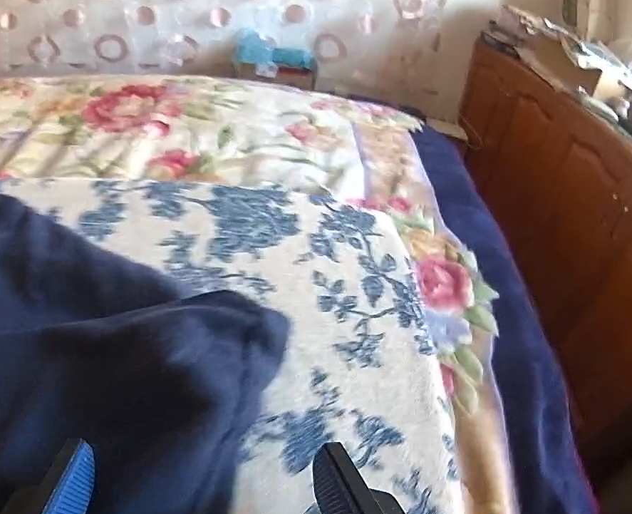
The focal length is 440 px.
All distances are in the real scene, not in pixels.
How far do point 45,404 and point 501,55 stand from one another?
1871 mm

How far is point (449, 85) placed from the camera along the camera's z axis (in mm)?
1828

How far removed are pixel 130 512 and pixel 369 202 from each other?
2.425ft

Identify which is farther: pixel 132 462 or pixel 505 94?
pixel 505 94

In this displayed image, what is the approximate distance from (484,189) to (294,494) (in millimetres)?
1765

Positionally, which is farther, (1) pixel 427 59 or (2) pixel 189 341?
(1) pixel 427 59

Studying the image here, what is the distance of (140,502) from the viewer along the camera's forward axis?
0.319 ft

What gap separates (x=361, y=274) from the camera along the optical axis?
20.5 cm

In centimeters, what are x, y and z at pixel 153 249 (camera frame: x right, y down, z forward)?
(-7.3, -0.4, 19.2)

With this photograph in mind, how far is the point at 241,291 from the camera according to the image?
7.17 inches

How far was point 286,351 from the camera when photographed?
163 millimetres

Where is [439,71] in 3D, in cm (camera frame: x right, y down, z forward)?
(58.1, -82.1, 178.8)

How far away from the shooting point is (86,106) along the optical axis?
0.945m

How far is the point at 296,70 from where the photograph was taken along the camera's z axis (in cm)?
159.1

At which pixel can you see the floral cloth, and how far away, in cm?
(357, 318), 18.3 cm

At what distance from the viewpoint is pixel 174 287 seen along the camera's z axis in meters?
0.161

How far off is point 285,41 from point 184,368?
1836 millimetres

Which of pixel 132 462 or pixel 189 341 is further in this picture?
pixel 189 341
